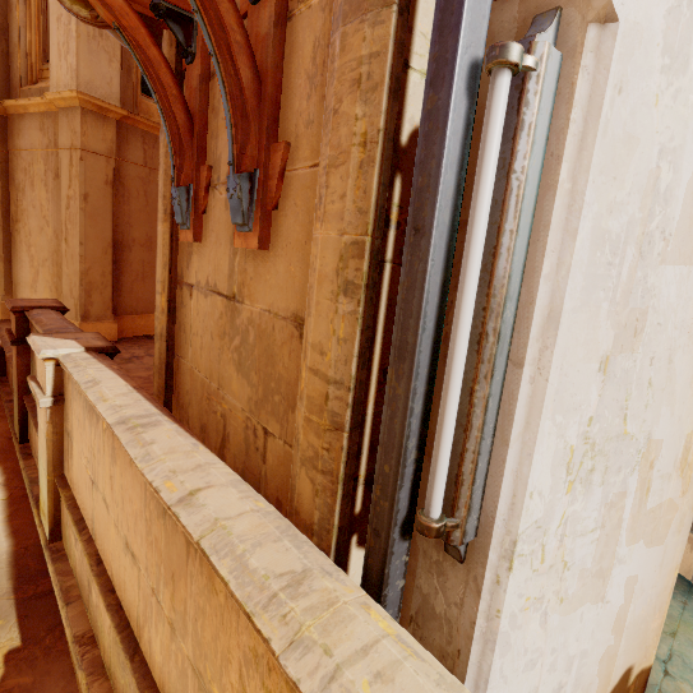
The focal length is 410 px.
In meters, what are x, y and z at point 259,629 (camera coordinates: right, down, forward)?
(-0.25, 0.81, 1.21)

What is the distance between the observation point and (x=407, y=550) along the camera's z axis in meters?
1.49

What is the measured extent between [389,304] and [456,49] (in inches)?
32.4

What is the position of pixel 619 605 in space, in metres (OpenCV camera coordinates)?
(1.14, 1.07, 1.67)

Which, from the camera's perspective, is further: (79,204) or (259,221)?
(79,204)

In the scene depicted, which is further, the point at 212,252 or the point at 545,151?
the point at 212,252

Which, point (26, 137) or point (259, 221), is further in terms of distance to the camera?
point (26, 137)

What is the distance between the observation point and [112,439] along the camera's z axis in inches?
101

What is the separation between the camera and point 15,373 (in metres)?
5.57

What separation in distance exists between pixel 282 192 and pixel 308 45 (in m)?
0.62

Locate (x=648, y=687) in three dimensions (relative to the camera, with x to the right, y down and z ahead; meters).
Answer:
(1.76, 1.97, 2.34)

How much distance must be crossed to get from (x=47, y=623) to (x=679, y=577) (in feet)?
18.8

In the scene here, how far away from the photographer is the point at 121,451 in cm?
242

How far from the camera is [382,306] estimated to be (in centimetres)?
154

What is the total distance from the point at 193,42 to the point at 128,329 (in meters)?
7.86

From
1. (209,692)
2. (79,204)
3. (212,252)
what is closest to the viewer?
(209,692)

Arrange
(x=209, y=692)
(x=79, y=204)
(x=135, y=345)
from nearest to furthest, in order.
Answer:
(x=209, y=692), (x=79, y=204), (x=135, y=345)

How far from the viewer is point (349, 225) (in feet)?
4.63

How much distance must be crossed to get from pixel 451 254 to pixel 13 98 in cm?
1163

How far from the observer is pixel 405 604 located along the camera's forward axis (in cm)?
180

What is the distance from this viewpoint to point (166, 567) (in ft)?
6.41

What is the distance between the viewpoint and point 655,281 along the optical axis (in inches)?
52.2

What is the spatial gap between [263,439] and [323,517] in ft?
2.39
